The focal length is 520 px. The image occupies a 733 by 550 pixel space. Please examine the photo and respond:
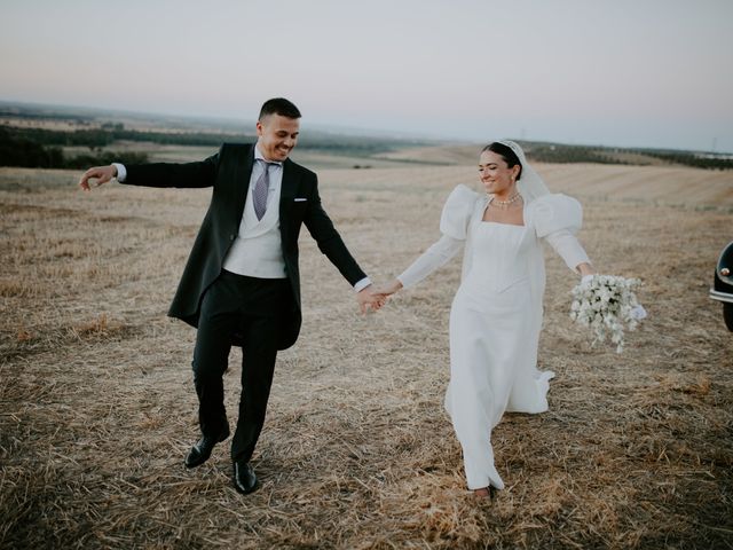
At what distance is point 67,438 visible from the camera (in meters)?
4.54

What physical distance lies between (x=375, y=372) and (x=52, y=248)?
31.3 feet

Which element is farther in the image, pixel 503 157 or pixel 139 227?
pixel 139 227

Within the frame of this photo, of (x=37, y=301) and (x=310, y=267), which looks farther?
(x=310, y=267)

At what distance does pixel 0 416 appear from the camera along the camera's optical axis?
4.83 m

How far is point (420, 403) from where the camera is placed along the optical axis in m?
5.44

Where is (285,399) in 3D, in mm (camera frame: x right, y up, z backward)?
(-859, -1321, -5488)

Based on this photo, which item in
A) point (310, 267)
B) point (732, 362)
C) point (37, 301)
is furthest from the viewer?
point (310, 267)

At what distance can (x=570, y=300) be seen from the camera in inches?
371

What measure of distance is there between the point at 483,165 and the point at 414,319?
4412 millimetres

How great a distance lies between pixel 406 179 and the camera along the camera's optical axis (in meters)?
43.1

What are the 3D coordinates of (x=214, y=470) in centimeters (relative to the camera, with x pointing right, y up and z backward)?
(-123, -158, -418)

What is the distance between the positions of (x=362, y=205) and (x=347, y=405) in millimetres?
19174

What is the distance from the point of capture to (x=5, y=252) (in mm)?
11266

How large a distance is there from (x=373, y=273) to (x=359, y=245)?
3.27 metres

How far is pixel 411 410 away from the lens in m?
5.28

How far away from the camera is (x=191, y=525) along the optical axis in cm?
357

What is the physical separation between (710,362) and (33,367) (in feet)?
27.4

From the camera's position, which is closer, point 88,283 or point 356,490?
point 356,490

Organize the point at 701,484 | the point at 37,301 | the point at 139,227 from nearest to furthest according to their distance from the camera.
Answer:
1. the point at 701,484
2. the point at 37,301
3. the point at 139,227

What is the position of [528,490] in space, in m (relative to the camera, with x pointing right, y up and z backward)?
(1.26, -1.68, -4.02)

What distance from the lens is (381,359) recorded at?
6.71m

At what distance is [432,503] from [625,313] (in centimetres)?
199
